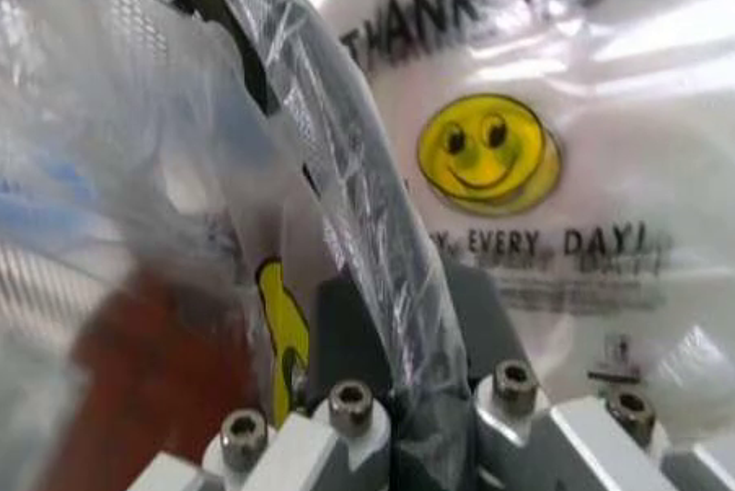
* **the bag at (551, 25) camera depth:** 13.3 in
* **true distance the bag at (551, 25) to the yellow smiley at (489, 157):** 3.2 in
* **the yellow smiley distance from lens:** 15.4 in
